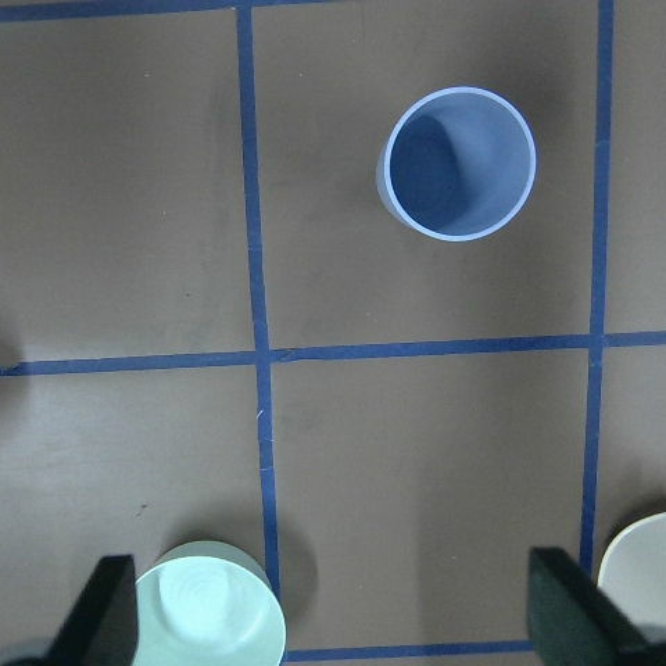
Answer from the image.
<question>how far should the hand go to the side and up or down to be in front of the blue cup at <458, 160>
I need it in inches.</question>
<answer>4.0 to the right, 5.5 up</answer>
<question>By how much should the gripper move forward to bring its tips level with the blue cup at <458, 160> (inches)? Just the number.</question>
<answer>10.8</answer>
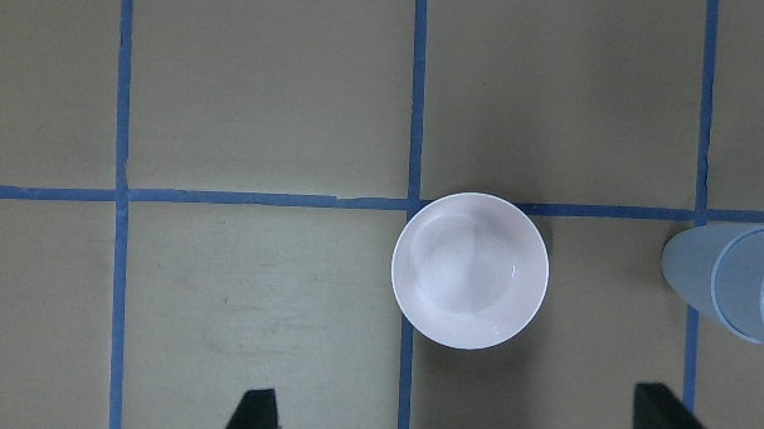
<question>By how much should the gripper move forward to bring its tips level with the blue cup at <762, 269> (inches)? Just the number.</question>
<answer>7.3</answer>
